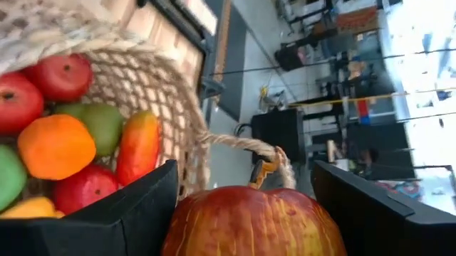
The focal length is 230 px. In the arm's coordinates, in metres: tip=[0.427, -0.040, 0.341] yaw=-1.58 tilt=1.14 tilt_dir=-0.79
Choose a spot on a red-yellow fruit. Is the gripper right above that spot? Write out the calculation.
Red-yellow fruit: pixel (249, 220)
Going straight down, the gripper lands at: (22, 192)
Error right in the picture ≈ -0.030 m (measured in the arm's xy plane; from this camera angle, the point appears right of the landing spot)
Error up in the picture ≈ -0.021 m
Picture right, in the arm's axes = (cos(yaw), sin(yaw)) = (cos(-1.58), sin(-1.58)) = (-0.009, -1.000)
Picture up, in the arm's axes = (-sin(yaw), cos(yaw)) = (1.000, -0.009)
Move = error right * picture right + error up * picture up = -0.030 * (-0.009, -1.000) + (-0.021) * (1.000, -0.009) = (-0.021, 0.030) m
New position = tip + move = (0.427, -0.040) + (-0.021, 0.030) = (0.406, -0.010) m
Length of the move = sqrt((-0.021)^2 + 0.030^2) = 0.037 m
Lined up (within 0.02 m)? 0.037 >= 0.02, so no
